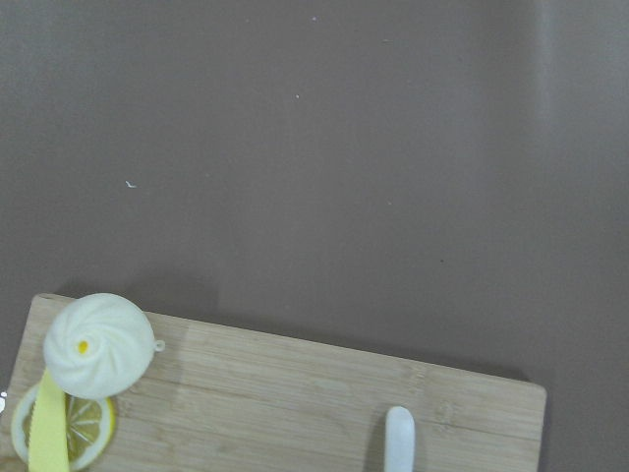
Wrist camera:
**Question:** Work out how far point (403,120) is from the camera's viewpoint. Measure in centimetres. A rough figure will do. Digits only.
**Answer:** 30

**Question:** i need the depth for point (187,81)
Measure in centimetres. A rough figure will do. Digits only.
**Answer:** 31

**Question:** Distance of point (460,399) from the lens? Measure in centimetres. A rough figure will do. Digits only.
**Answer:** 26

